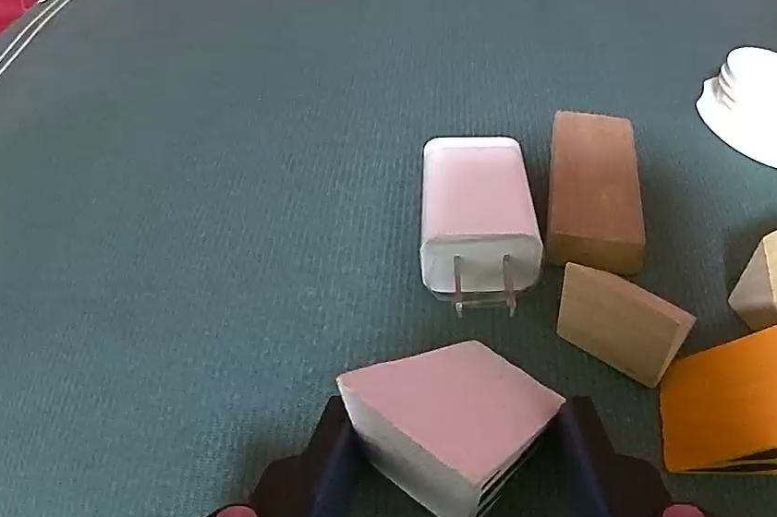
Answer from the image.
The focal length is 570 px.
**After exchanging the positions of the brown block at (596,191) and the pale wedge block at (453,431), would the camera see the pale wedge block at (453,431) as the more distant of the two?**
yes

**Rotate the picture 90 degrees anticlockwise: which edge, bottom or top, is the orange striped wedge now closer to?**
top

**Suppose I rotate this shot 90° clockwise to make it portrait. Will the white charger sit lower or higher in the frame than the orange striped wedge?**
higher

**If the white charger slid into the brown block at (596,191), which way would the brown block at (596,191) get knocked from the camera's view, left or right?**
right

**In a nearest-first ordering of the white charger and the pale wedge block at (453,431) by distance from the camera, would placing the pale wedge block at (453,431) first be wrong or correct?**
correct

